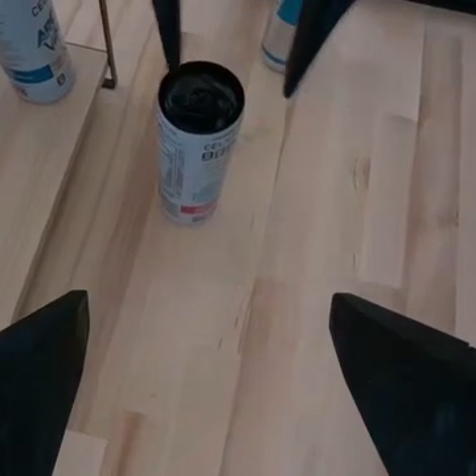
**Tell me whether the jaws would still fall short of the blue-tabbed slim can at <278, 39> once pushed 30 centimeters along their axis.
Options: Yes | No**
Yes

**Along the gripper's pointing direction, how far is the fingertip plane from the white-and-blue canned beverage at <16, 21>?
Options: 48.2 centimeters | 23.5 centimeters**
23.5 centimeters

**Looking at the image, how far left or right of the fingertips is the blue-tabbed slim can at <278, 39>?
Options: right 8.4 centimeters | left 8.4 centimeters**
right 8.4 centimeters

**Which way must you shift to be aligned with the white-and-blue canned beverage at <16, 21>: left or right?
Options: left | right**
left

